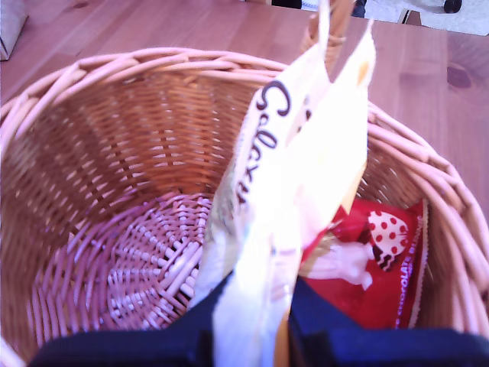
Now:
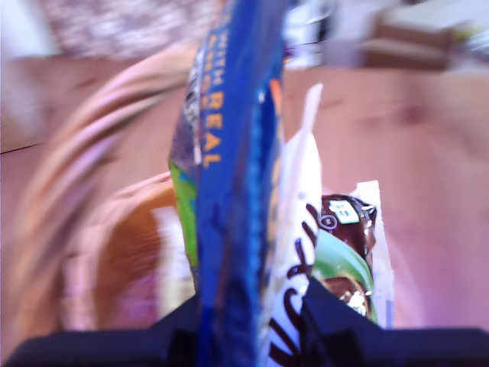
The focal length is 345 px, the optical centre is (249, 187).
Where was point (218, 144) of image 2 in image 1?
moved
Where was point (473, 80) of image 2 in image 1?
out of view
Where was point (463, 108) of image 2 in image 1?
out of view
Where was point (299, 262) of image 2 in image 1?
moved
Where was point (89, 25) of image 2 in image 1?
out of view
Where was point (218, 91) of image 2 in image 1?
moved
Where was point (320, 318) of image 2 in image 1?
on the gripper
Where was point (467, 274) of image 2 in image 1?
out of view
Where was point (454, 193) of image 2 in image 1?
out of view
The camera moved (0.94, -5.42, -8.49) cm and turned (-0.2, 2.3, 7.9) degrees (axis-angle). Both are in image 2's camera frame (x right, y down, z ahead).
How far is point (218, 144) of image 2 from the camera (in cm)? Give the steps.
Match in image 1: it moved, so can't triangulate
Estimated depth ≈ 7.4 cm
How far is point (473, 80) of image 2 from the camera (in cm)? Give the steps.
Match in image 1: out of view, so can't triangulate
Estimated depth ≈ 47.8 cm
